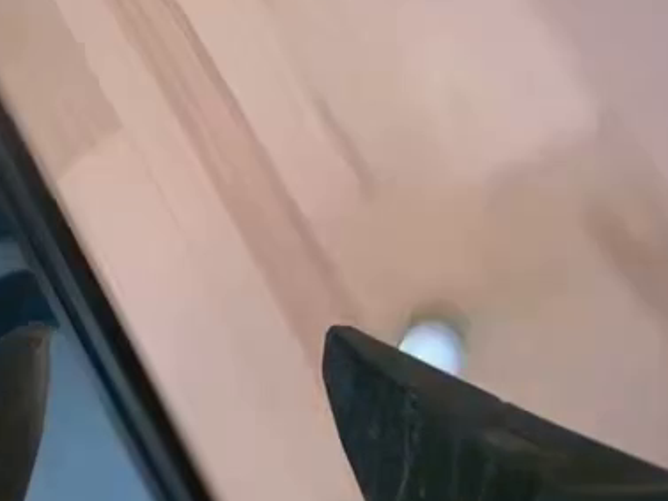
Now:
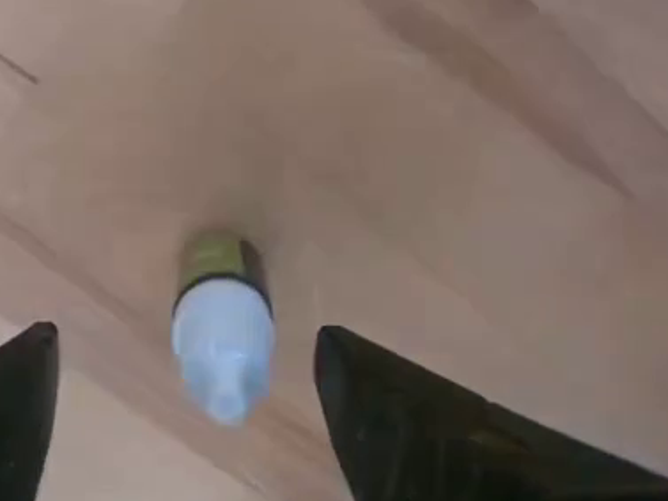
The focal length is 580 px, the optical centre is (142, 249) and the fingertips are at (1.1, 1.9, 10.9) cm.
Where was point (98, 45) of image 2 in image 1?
[422, 184]
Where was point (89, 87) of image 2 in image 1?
[405, 203]
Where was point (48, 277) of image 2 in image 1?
[323, 295]
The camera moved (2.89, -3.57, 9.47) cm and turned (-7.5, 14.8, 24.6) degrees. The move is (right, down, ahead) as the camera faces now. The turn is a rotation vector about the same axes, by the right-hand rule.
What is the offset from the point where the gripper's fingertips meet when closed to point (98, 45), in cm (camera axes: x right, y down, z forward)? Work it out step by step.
In image 1: (422, 184)
Lens distortion: small
Without the rotation = (422, 184) rotated by (7.5, -14.8, -24.6) degrees = (200, 39)
Shift in x = 200 − 98 = 102 px
Pixels from centre = 200 − 142 = 58 px
Depth = (focal length × move right − pixels from centre × move ahead) ÷ shift = (580 × 2.89 − 58 × 9.47) ÷ 102 = (1676.2 − 549.26) ÷ 102 = 1126.94 ÷ 102 = 11.0 cm
Right of the camera = (x − centre x) × depth ÷ focal length = (98 − 142) × 11.0 ÷ 580 = -0.8 cm
Down from the camera = (y − centre y) × depth ÷ focal length = (45 − 249) × 11.0 ÷ 580 = -3.9 cm
From the fingertips = (right, down, depth) − fingertips = (-0.8, -3.9, 11.0) − (1.1, 1.9, 10.9) = (-1.9, -5.8, 0.1) cm
Is that point where the fingertips would close? no
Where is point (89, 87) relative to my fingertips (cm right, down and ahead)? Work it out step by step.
In image 1: (405, 203)
Lens distortion: small
Without the rotation = (405, 203) rotated by (7.5, -14.8, -24.6) degrees = (193, 62)
Shift in x = 193 − 89 = 104 px
Pixels from centre = 193 − 142 = 51 px
Depth = (focal length × move right − pixels from centre × move ahead) ÷ shift = (580 × 2.89 − 51 × 9.47) ÷ 104 = (1676.2 − 482.97) ÷ 104 = 1193.23 ÷ 104 = 11.5 cm
Right of the camera = (x − centre x) × depth ÷ focal length = (89 − 142) × 11.5 ÷ 580 = -1.1 cm
Down from the camera = (y − centre y) × depth ÷ focal length = (87 − 249) × 11.5 ÷ 580 = -3.2 cm
From the fingertips = (right, down, depth) − fingertips = (-1.1, -3.2, 11.5) − (1.1, 1.9, 10.9) = (-2.2, -5.1, 0.6) cm
Is that point where the fingertips would close? no
